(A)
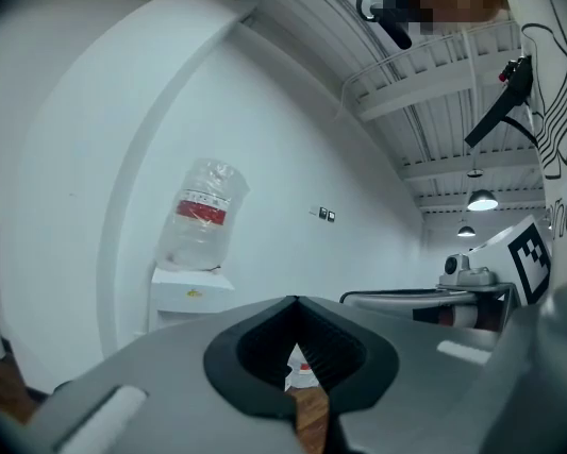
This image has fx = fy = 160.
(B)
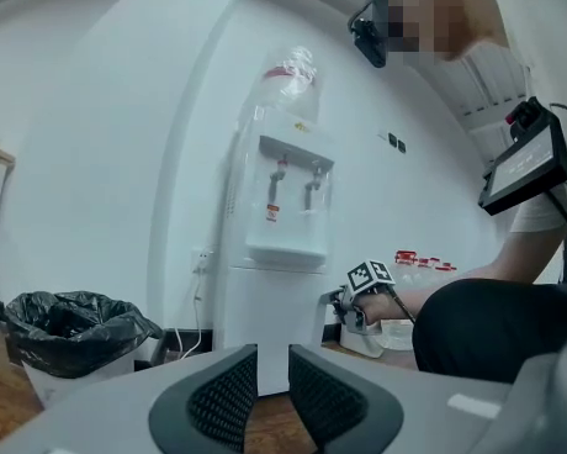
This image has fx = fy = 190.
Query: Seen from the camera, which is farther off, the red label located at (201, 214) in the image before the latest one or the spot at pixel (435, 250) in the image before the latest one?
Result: spot at pixel (435, 250) in the image before the latest one
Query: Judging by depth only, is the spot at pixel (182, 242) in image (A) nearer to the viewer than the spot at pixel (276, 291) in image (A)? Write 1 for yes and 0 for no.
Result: 1
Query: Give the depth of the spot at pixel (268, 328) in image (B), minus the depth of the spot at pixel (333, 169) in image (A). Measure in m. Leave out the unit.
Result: -0.99
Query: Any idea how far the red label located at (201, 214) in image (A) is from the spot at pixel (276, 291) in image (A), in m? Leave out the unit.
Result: 0.75
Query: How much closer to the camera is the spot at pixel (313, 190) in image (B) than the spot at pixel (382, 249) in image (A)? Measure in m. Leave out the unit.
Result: 1.47
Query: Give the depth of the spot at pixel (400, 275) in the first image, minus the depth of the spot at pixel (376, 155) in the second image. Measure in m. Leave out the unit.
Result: 1.43
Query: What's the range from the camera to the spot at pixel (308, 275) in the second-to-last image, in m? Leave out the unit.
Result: 1.23
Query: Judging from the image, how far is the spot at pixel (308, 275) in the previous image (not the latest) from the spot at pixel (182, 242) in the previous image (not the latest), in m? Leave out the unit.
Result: 0.95
